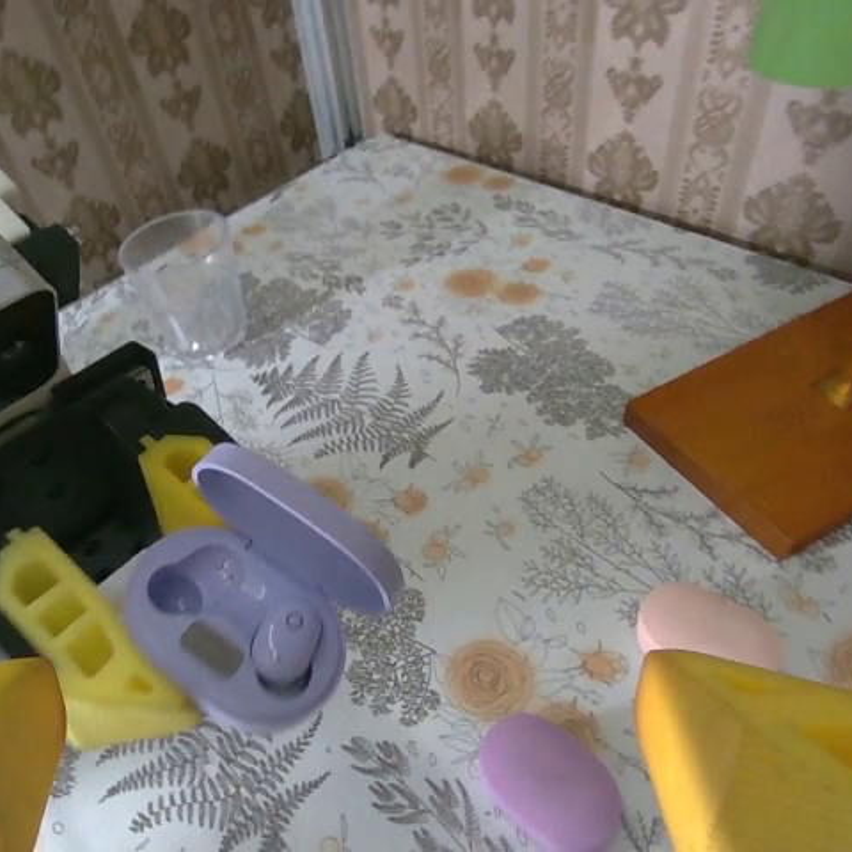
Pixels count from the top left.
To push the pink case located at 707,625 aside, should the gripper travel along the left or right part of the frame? right
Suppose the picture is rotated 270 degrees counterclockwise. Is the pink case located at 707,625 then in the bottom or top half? bottom
